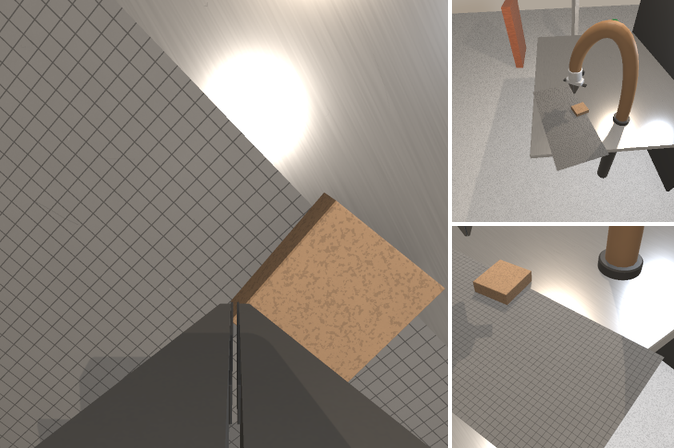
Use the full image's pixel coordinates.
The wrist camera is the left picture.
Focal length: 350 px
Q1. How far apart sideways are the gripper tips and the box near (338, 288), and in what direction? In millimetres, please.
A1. right by 52 mm

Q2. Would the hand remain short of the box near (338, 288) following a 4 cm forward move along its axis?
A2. yes

